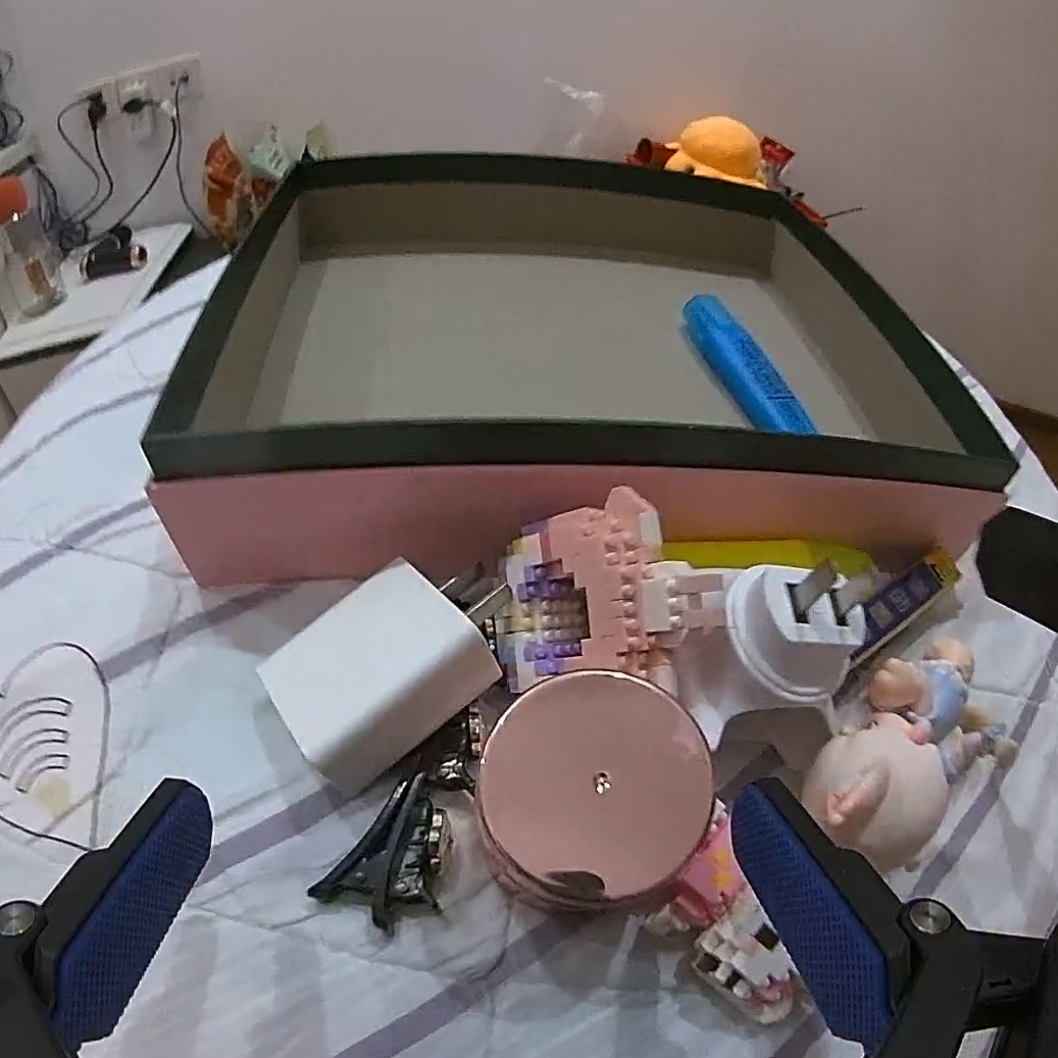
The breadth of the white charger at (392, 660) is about 4.9 centimetres.
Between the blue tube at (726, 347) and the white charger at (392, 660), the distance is 20.5 centimetres.
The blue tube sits 24.1 centimetres from the camera.
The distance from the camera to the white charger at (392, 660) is 14.5 centimetres.
